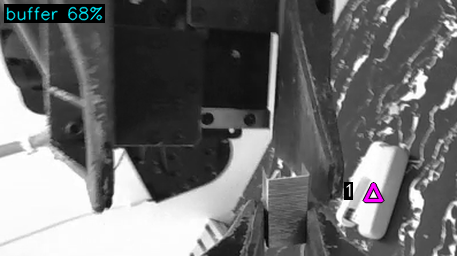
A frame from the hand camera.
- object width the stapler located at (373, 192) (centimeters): 5.5
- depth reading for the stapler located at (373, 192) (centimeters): 48.9
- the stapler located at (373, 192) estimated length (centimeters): 10.2
